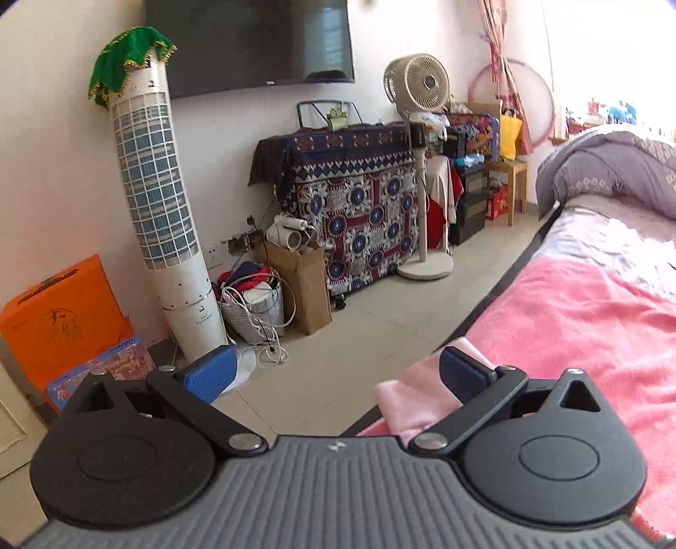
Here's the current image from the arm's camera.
sensor-to-point (324, 342) distance - 111.1 centimeters
point (350, 61) camera range - 116.0 centimeters
camera-nearest of point (487, 418) and point (149, 349) - Point (487, 418)
camera depth of point (299, 69) - 103.2 centimeters
farther of point (606, 236) and point (92, 204) - Point (92, 204)
measured distance point (606, 236) to point (149, 349) - 140.9 centimeters
